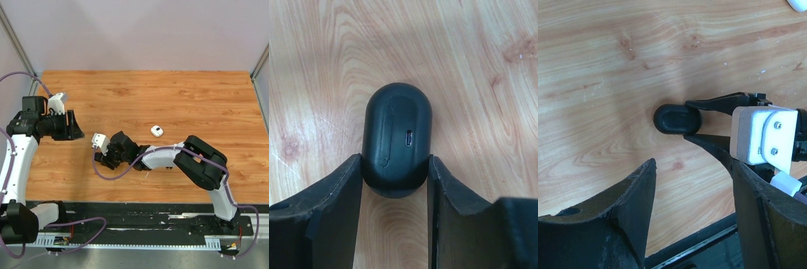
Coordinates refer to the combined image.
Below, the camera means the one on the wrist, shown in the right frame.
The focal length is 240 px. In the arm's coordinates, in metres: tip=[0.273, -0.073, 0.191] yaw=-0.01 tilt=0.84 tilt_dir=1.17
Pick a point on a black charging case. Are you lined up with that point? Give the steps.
Black charging case: pixel (677, 119)
Where the gripper would land if lowered vertically: (639, 131)
Gap right in the image ≈ 0.044 m
Gap up in the image ≈ 0.018 m
Image right, in the arm's axes = (cos(yaw), sin(yaw)) = (cos(-0.01), sin(-0.01)) = (1.000, -0.010)
Image up, in the arm's axes = (-sin(yaw), cos(yaw)) = (0.010, 1.000)
Move = gap right × image right + gap up × image up = 0.044 × (1.000, -0.010) + 0.018 × (0.010, 1.000) = (0.044, 0.018) m
Target = tip + move = (0.273, -0.073) + (0.044, 0.018) = (0.317, -0.055) m
Length of the move = √(0.044² + 0.018²) = 0.048 m
Lined up (within 0.02 m)? 0.048 ≥ 0.02, so no
